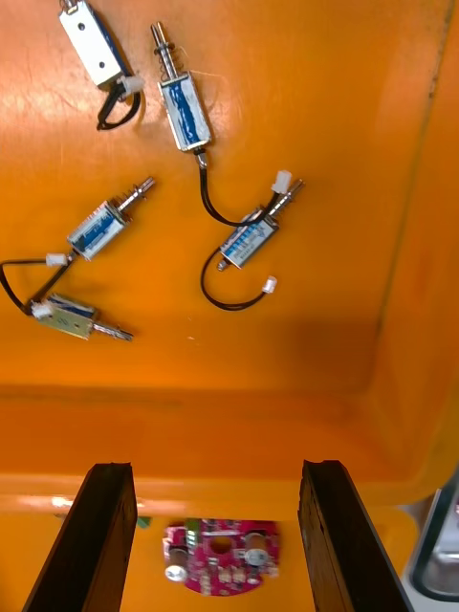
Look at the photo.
| camera-to-point at x=283, y=86 distance | 17.2 centimetres |
| nearest pick (the point at x=128, y=349, the point at x=147, y=460) | the point at x=147, y=460 |
| further back: the point at x=119, y=83 or the point at x=200, y=511 | the point at x=200, y=511 |
| the point at x=43, y=224 depth estimate | 20.0 centimetres |
| spatial distance the point at x=43, y=224 to the point at x=283, y=86 | 14.0 centimetres |
| the point at x=164, y=333 depth | 22.7 centimetres |
